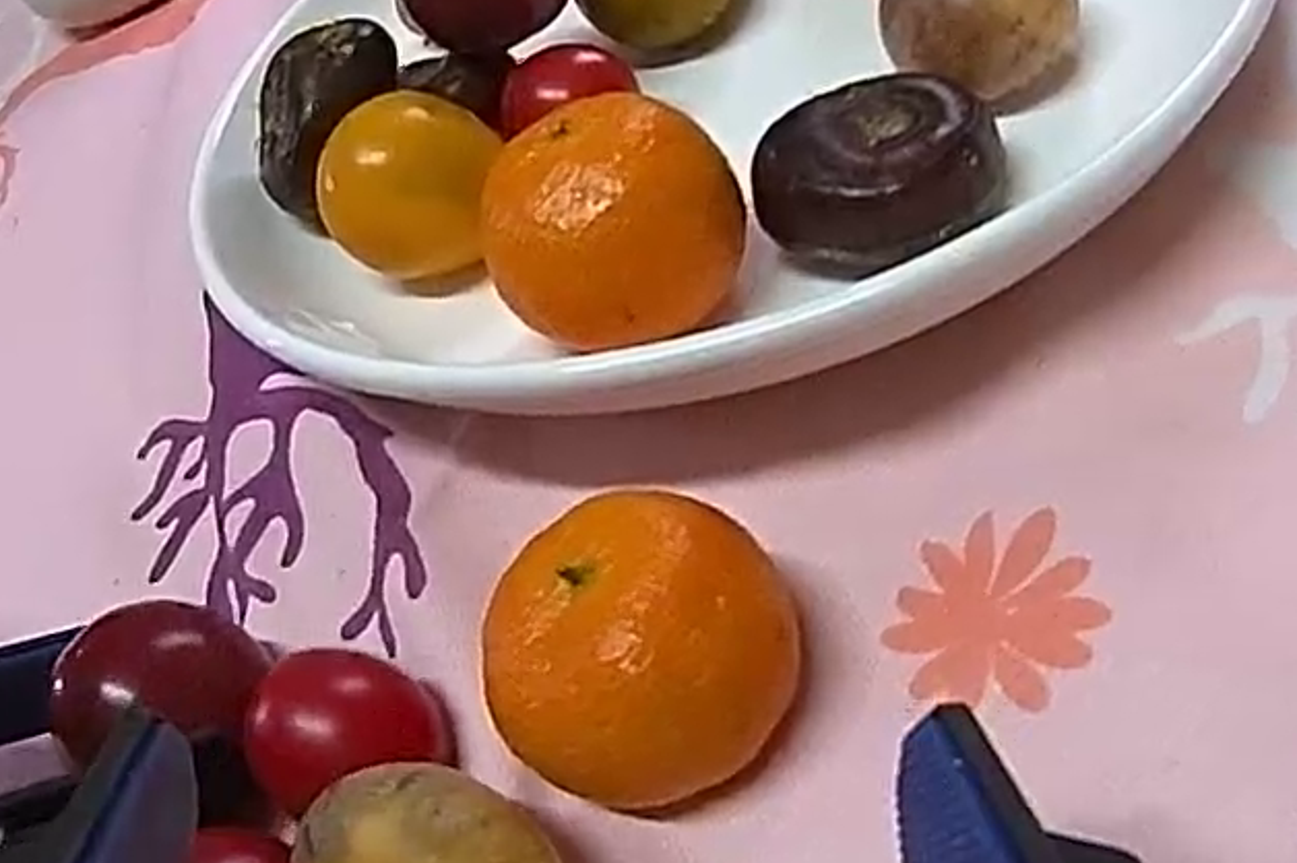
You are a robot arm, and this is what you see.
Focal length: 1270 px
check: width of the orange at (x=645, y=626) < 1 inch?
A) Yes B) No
B)
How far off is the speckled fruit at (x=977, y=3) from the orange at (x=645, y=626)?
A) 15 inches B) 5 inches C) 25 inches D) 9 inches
B)
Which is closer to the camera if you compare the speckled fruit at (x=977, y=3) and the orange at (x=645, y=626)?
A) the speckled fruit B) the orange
B)
